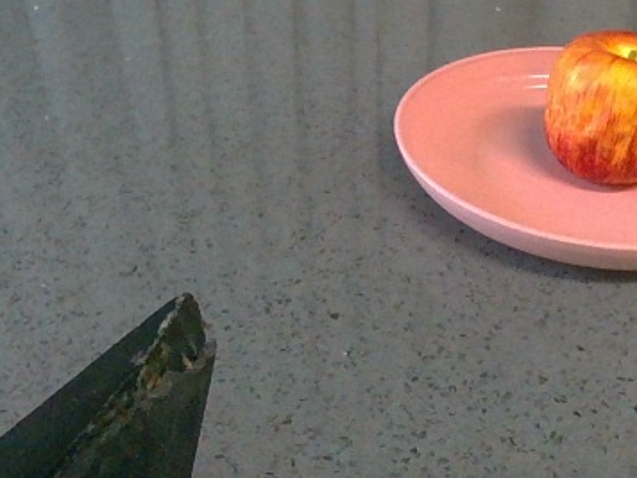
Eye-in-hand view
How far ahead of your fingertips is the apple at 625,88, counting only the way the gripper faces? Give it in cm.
19.5 centimetres

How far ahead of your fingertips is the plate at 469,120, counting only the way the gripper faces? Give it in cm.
26.4 centimetres

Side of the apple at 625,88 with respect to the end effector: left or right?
right

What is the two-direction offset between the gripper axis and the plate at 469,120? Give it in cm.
1.4 centimetres right; 10.7 centimetres down

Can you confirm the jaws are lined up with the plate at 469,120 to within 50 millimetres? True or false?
false

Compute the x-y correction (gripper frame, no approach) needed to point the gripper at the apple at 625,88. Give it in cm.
7.4 centimetres right; 5.7 centimetres down

